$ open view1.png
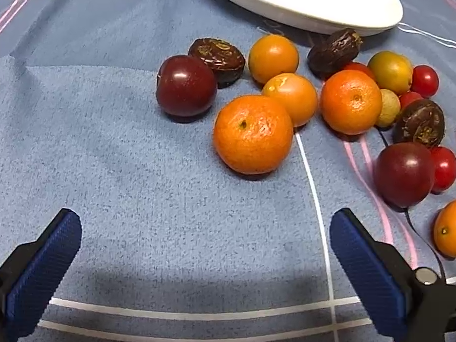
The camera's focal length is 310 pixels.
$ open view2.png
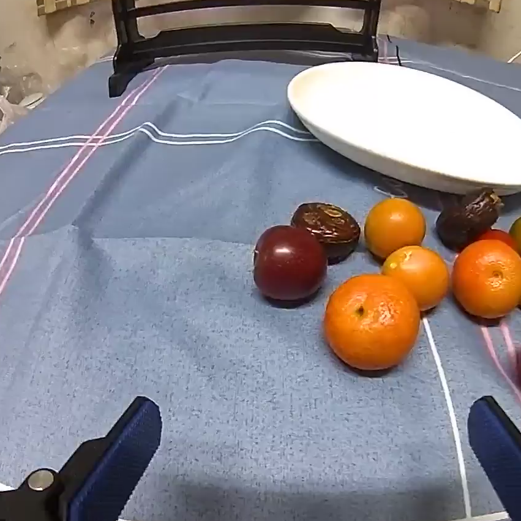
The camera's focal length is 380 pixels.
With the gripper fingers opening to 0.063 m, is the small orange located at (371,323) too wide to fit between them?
no
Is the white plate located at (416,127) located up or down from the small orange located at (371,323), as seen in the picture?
up
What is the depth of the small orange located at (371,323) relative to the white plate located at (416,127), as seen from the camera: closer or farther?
closer
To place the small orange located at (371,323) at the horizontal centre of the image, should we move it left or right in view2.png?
left
